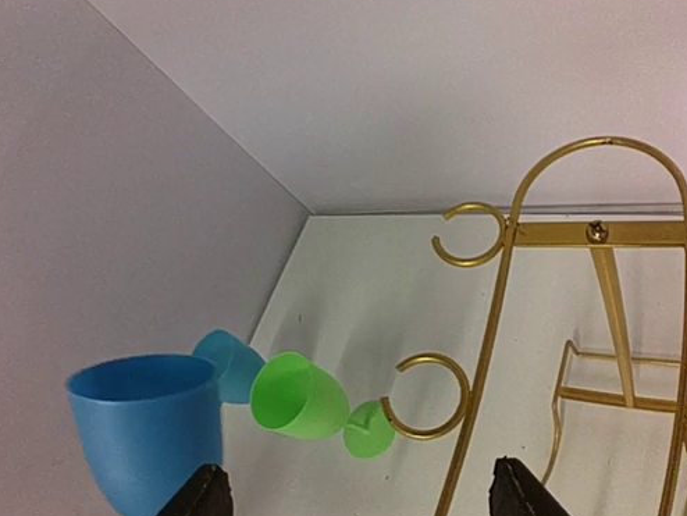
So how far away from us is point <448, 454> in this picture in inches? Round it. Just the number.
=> 19
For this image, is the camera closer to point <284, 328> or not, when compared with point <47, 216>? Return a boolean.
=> False
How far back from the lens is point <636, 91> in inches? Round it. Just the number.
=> 15
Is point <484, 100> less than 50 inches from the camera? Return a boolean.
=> True
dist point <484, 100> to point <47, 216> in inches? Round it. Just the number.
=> 22
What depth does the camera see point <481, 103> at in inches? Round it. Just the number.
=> 19
